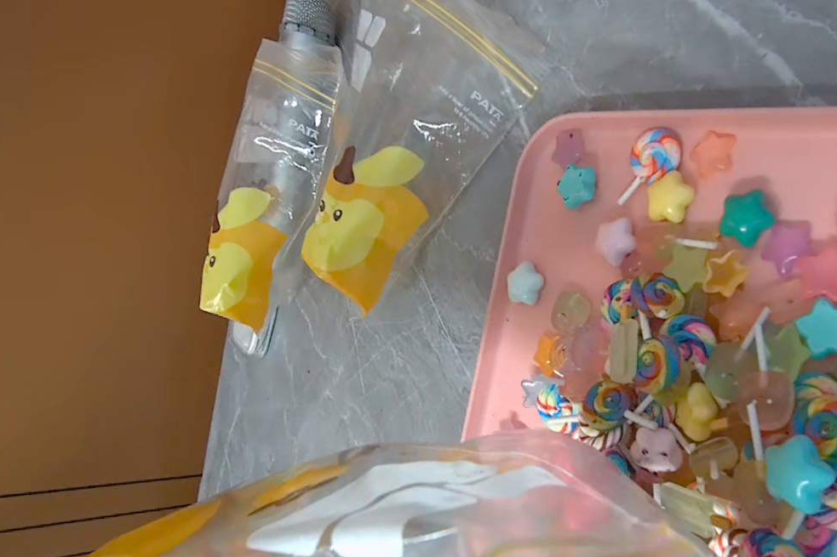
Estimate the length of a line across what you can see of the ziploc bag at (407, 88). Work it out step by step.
True span ≈ 16.1 cm
Opposite edges: (318, 208), (472, 2)
Span in pixels = √((472 - 318)² + (208 - 2)²) = 257 px
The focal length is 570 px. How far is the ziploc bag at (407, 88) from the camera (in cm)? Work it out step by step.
Distance = focal length × true span / span in pixels = 570 × 16.1 / 257 = 35.7 cm
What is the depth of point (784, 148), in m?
0.25
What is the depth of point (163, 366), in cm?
62.9
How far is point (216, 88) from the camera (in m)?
0.61
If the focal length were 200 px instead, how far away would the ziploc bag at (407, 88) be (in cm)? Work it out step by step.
Distance = focal length × true span / span in pixels = 200 × 16.1 / 257 = 12.5 cm
